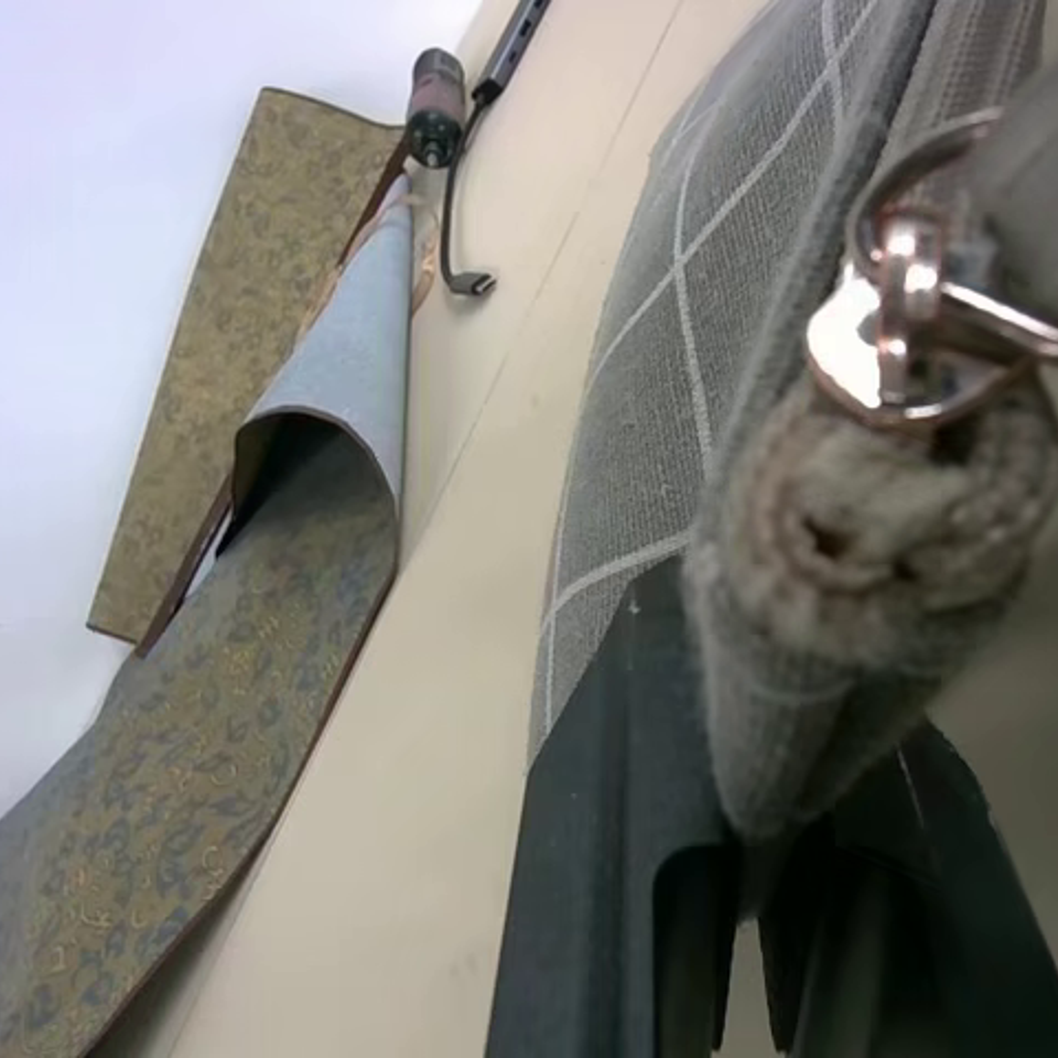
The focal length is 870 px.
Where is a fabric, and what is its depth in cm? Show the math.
Pixel: (309, 164)
Opposite edges: (106, 559), (334, 108)
Apparent span = sqrt((334 - 106)^2 + (559 - 108)^2) = 505 px
True span: about 26.4 cm
Distance from the camera = focal length * true span / apparent span = 870 * 26.4 / 505 = 45.5 cm
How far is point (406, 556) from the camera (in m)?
0.275
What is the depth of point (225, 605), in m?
0.336
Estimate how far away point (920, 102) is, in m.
0.072
